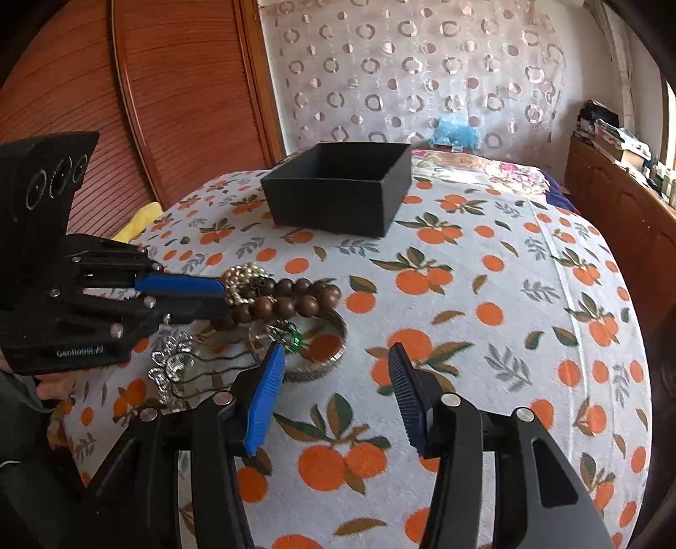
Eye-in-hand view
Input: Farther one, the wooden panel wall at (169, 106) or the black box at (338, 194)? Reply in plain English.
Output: The wooden panel wall, by depth.
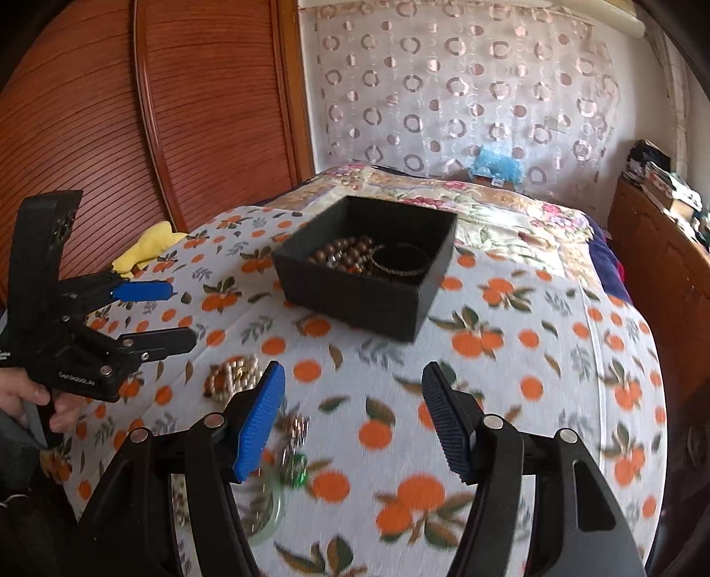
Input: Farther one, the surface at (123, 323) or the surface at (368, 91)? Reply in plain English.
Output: The surface at (368, 91), by depth.
